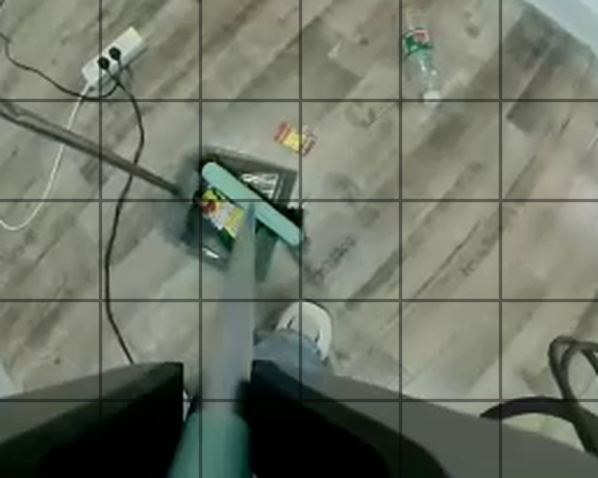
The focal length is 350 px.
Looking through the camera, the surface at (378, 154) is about 0.781 m away.
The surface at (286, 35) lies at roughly 0.828 m from the camera.
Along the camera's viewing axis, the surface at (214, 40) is 0.847 m out.
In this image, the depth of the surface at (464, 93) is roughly 0.774 m.
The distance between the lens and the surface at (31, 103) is 0.896 m.
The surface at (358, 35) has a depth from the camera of 0.810 m.
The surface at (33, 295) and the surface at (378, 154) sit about 1.007 m from each other.
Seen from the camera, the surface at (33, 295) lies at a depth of 0.833 m.
